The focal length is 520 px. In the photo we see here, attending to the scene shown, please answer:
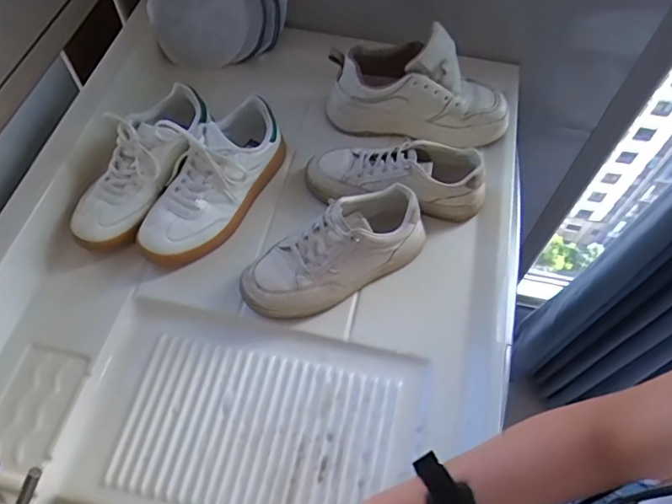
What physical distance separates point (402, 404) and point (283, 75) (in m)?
0.544

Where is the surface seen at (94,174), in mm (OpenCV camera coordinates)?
(-319, -102, 680)

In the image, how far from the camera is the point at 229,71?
81.8cm

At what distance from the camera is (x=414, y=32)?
2.766ft

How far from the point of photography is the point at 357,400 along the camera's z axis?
1.846 ft

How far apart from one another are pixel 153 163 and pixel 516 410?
49.70 inches

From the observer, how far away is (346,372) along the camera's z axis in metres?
0.578

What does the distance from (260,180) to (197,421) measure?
316 millimetres

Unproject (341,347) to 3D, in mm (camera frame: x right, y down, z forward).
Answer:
(6, 109, 588)

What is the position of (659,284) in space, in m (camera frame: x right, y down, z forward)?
(0.586, 0.059, 0.935)

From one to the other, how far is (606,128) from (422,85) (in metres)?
0.524

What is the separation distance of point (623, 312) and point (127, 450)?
936 mm

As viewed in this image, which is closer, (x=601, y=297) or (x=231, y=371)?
(x=231, y=371)

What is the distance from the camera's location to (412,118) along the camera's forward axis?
70.7 centimetres

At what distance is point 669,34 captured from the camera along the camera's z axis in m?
0.784

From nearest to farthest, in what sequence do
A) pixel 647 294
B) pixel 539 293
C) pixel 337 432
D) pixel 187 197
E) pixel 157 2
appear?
pixel 337 432, pixel 187 197, pixel 157 2, pixel 647 294, pixel 539 293

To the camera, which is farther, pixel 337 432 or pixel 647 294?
pixel 647 294

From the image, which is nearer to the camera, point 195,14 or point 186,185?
point 186,185

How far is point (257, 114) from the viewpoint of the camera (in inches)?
26.30

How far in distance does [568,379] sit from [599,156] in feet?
1.915

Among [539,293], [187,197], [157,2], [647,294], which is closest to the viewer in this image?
[187,197]

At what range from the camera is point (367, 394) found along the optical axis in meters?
0.564

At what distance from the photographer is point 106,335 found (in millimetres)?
595
